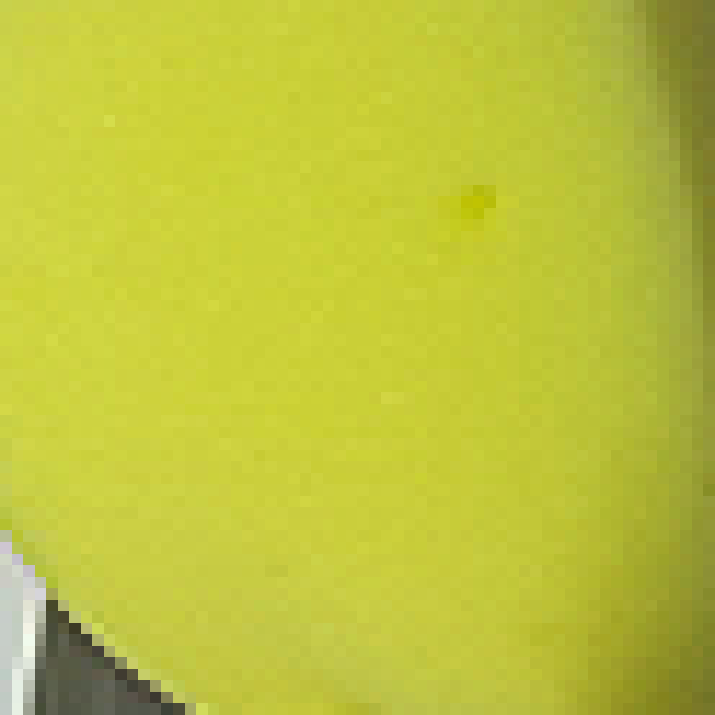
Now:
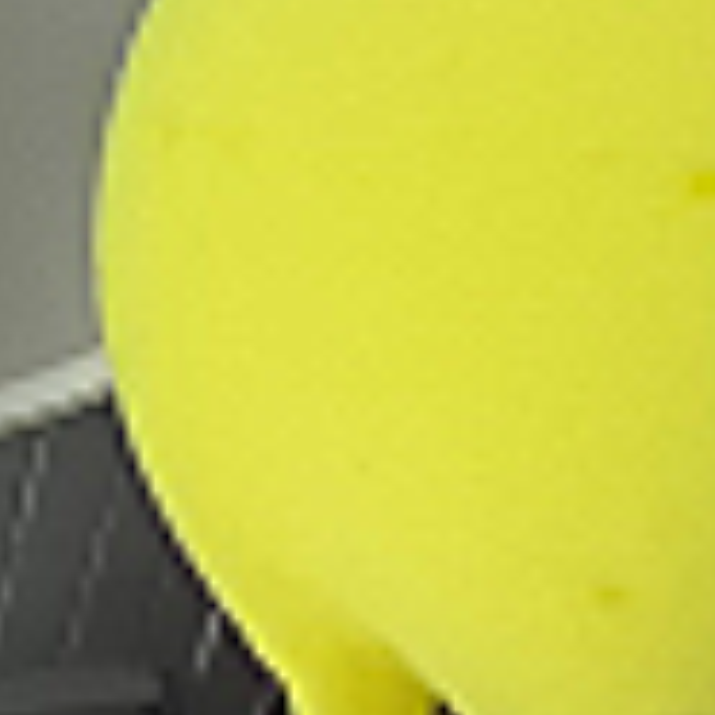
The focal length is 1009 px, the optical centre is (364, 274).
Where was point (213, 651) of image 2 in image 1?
out of view
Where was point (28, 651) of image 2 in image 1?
out of view
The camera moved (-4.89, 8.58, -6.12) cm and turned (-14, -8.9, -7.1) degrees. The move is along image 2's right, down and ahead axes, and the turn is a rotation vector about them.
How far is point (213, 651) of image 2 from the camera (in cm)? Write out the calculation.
Match in image 1: out of view, so can't triangulate
Depth by eye ~ 107.8 cm
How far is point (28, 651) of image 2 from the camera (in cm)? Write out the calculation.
Match in image 1: out of view, so can't triangulate
Depth by eye ~ 93.7 cm
